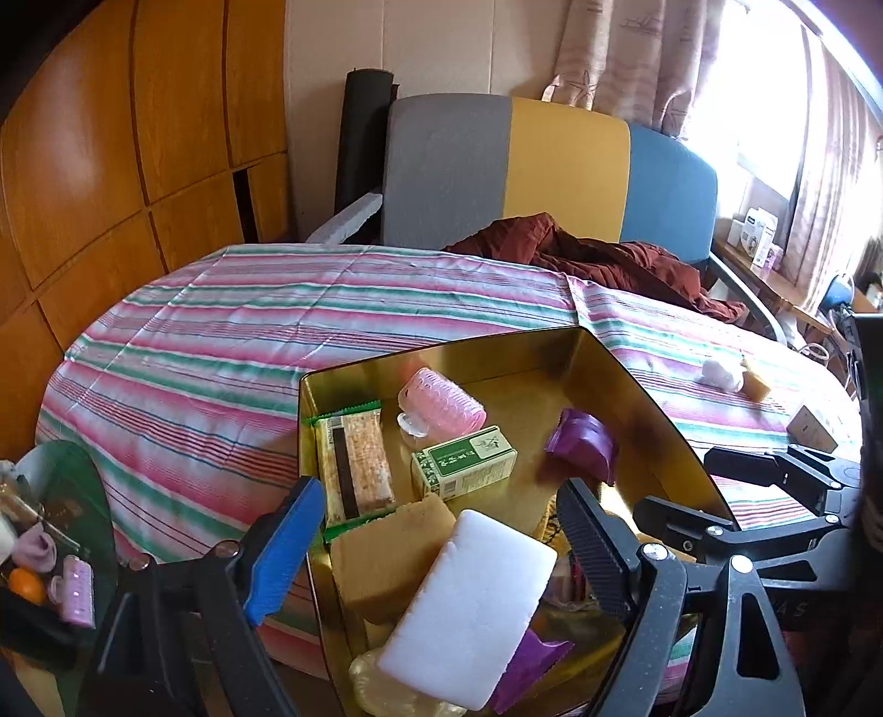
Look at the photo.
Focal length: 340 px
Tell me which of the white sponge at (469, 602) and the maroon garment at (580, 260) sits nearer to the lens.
The white sponge.
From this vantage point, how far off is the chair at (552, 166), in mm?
810 millimeters.
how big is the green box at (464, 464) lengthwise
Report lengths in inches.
3 inches.
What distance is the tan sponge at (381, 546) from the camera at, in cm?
16 centimeters.
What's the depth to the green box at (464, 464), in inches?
9 inches.
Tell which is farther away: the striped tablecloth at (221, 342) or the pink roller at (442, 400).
The striped tablecloth.
